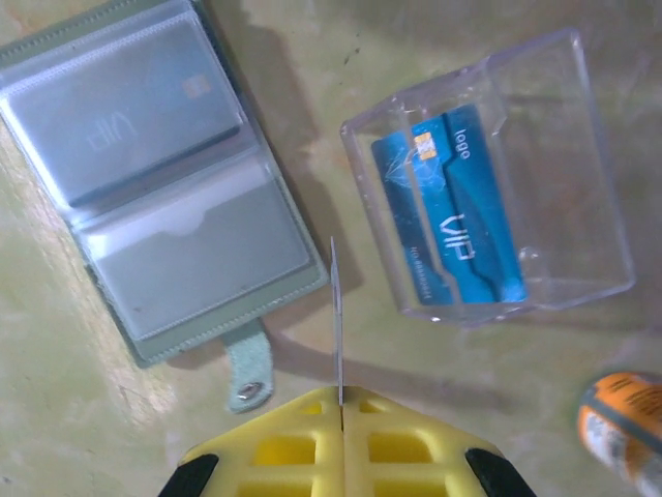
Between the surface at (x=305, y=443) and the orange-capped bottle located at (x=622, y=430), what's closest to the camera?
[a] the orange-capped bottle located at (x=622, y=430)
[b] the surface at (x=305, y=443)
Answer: b
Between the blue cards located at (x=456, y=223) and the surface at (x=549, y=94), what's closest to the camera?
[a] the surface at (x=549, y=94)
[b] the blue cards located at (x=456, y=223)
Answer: b
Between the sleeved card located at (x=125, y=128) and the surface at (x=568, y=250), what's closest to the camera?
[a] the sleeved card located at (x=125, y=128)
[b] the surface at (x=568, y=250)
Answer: a
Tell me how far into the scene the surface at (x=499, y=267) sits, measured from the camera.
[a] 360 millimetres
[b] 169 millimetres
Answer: b
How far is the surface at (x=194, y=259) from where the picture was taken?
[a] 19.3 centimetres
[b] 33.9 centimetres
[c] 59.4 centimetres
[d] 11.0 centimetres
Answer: a
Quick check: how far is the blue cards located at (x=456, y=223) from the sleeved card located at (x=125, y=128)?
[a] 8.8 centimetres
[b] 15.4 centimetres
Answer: b
